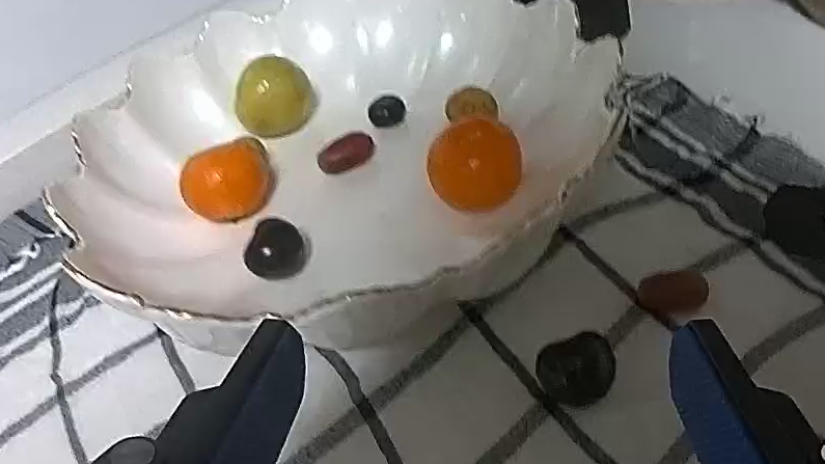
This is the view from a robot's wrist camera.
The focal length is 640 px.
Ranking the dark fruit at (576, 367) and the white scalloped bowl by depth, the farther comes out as the white scalloped bowl.
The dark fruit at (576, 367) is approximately 1.1 inches in width.
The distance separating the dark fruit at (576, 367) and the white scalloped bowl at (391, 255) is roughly 4.3 inches.
